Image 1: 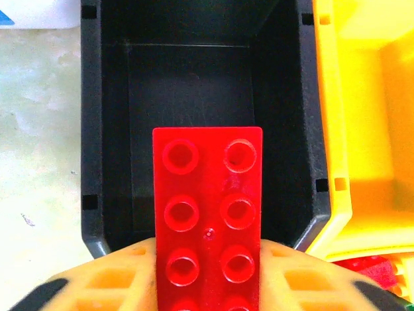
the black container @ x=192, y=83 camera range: 0.198 metres
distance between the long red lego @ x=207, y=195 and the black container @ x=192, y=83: 0.144 metres
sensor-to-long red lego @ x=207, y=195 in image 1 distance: 0.071 metres
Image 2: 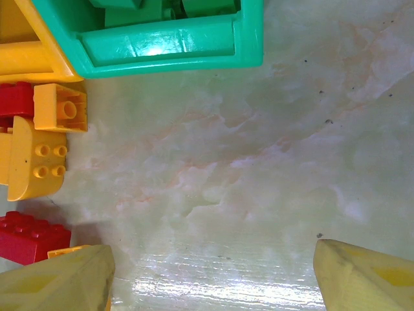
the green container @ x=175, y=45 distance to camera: 0.143 metres
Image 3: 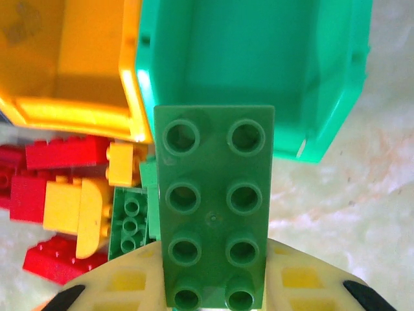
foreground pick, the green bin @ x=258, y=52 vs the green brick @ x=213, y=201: The green brick
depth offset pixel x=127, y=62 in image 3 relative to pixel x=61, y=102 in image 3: -0.045 metres
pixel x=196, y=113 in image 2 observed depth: 0.180 metres
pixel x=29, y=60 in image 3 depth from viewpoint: 0.203 metres
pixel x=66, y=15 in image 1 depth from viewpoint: 0.169 metres
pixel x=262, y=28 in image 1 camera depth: 0.180 metres
